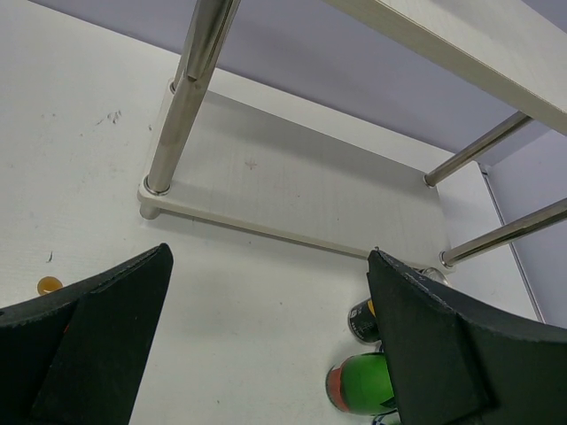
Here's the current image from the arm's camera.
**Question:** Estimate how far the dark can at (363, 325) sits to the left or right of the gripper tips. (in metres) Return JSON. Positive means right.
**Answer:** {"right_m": 0.117}

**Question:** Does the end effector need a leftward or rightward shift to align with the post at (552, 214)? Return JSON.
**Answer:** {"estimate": "right"}

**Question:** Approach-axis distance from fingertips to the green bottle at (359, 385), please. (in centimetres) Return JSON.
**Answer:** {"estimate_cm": 1.9}

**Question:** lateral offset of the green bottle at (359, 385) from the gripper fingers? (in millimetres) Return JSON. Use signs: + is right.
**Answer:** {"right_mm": 93}

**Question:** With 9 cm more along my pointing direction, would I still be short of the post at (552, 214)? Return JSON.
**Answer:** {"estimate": true}

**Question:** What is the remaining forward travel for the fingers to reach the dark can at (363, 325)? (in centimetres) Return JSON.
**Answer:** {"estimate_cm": 10.6}

